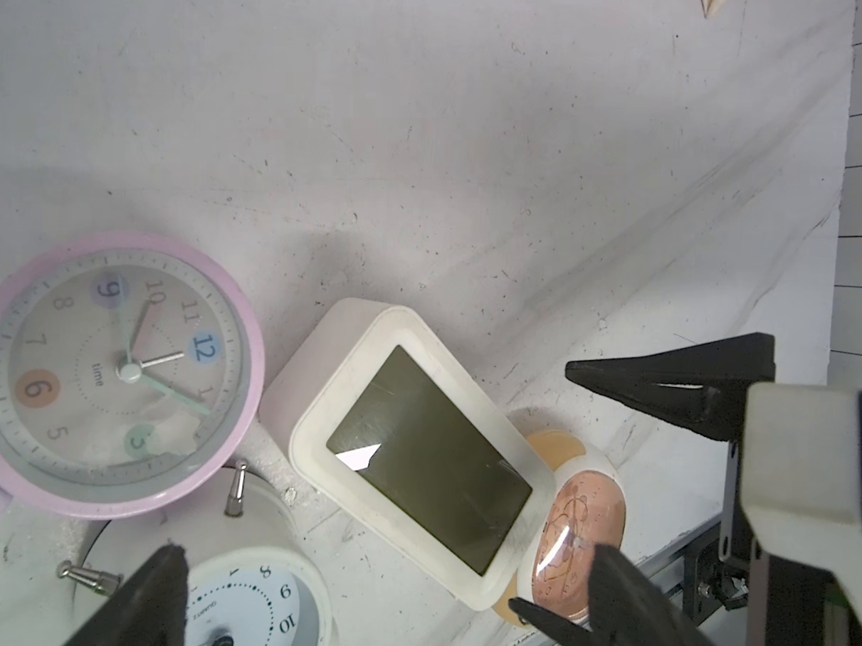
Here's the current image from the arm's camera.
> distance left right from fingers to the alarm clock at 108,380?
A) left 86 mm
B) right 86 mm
A
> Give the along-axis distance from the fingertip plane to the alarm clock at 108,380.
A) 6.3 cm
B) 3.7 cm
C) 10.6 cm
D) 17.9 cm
A
